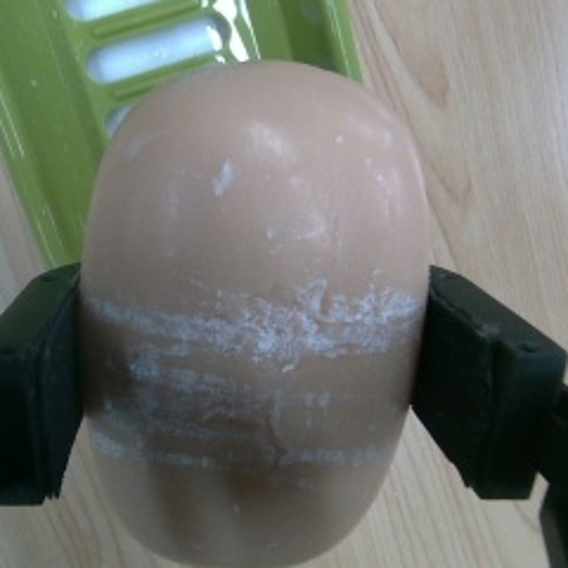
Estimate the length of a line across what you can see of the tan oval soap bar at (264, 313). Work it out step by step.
True span ~ 4.7 cm
Endpoints: (81, 313), (422, 313)
Span in pixels = 422 - 81 = 341 px
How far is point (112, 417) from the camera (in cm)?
7.3
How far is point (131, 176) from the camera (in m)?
0.066
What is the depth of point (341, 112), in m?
0.064
